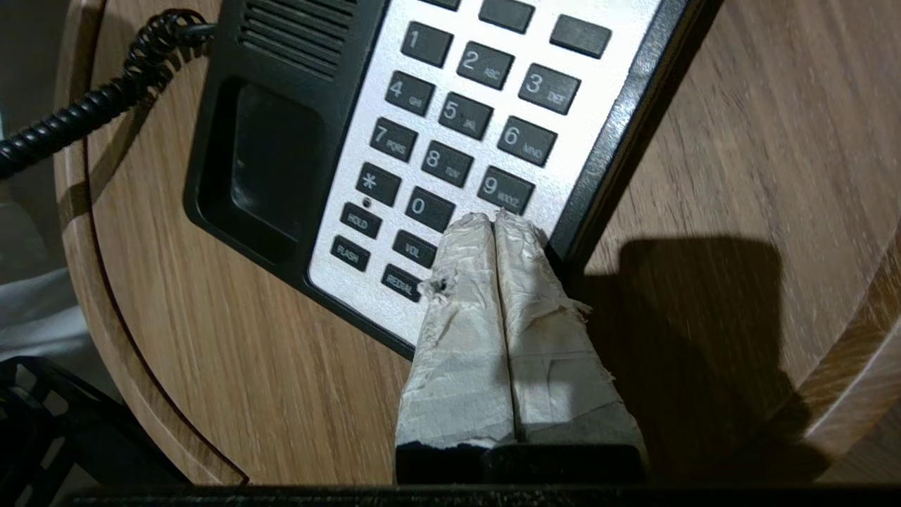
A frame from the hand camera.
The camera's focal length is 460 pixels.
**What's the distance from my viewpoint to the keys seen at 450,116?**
about 135 millimeters

